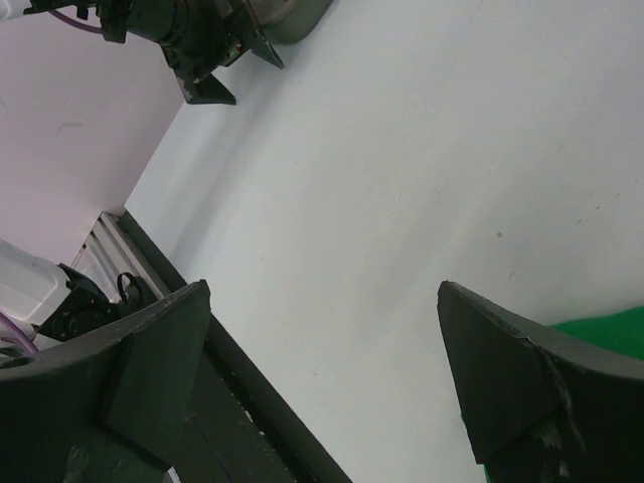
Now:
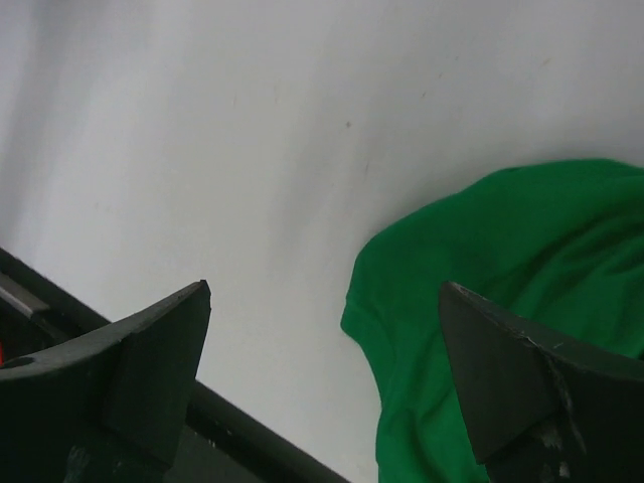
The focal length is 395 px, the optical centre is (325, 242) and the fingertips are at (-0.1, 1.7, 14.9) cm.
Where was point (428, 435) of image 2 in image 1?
out of view
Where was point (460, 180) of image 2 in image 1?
[608, 308]
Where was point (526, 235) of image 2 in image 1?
out of view
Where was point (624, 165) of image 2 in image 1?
out of view
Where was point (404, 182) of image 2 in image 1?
[545, 296]
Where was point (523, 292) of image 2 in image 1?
out of view
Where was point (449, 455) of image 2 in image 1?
out of view
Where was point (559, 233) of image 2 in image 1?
out of view
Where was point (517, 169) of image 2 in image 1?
out of view
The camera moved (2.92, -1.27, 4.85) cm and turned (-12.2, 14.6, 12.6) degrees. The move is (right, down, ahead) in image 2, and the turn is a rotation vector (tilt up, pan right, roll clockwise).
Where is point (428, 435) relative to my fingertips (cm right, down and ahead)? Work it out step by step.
Same point in image 1: out of view, so can't triangulate
Estimated depth ≈ 25.1 cm
Right of the camera ≈ 6.7 cm
Down from the camera ≈ 12.4 cm
From the fingertips = (right, down, depth) − fingertips = (6.7, 12.4, 25.1) − (-0.1, 1.7, 14.9) = (6.8, 10.7, 10.2) cm
Would the fingertips close on that exact spot? no
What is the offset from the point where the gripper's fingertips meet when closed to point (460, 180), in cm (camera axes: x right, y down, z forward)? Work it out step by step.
Same point in image 1: (608, 308)
Lens distortion: small, but the shift is too small to rely on once the turn is undone
Estimated depth ≈ 27.2 cm
Right of the camera = (x − centre x) × depth ÷ focal length = (460 − 325) × 27.2 ÷ 395 = 9.3 cm
Down from the camera = (y − centre y) × depth ÷ focal length = (180 − 242) × 27.2 ÷ 395 = -4.3 cm
From the fingertips = (right, down, depth) − fingertips = (9.3, -4.3, 27.2) − (-0.1, 1.7, 14.9) = (9.4, -6.0, 12.3) cm
Would the fingertips close on that exact spot? no
